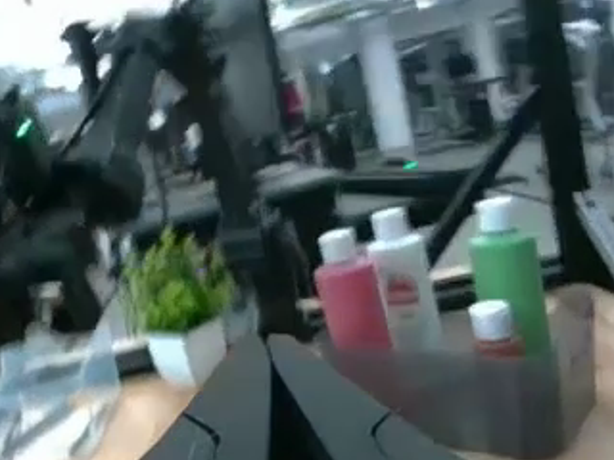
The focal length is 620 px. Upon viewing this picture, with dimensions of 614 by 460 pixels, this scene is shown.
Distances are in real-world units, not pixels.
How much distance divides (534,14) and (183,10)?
1.286ft

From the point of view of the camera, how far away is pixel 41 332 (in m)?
0.390

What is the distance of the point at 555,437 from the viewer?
45.3 centimetres

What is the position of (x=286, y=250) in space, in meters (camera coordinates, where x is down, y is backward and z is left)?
(0.025, -0.762, 0.027)

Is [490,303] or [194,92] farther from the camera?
[194,92]

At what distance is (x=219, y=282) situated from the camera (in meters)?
0.716

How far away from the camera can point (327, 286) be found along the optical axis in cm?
52.9

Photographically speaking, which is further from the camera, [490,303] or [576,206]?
[576,206]

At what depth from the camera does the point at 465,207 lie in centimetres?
77.2

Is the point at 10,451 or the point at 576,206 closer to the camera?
the point at 10,451

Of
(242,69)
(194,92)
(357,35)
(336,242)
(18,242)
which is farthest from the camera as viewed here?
(357,35)

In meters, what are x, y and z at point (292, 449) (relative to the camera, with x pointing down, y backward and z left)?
(0.029, -0.082, 0.002)

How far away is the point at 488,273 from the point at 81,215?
322 millimetres

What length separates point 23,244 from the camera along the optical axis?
405 millimetres

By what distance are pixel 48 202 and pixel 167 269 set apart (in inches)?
9.54

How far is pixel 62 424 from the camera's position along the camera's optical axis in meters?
0.643

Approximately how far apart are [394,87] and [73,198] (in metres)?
3.781

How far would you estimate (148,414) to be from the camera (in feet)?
2.129

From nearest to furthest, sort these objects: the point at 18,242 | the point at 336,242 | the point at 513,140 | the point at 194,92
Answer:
the point at 18,242
the point at 336,242
the point at 194,92
the point at 513,140

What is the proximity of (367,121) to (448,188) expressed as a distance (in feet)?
9.843

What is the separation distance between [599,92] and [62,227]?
3958mm

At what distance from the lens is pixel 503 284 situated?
0.495 m

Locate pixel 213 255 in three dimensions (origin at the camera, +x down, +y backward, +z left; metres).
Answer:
(0.031, -0.736, 0.113)
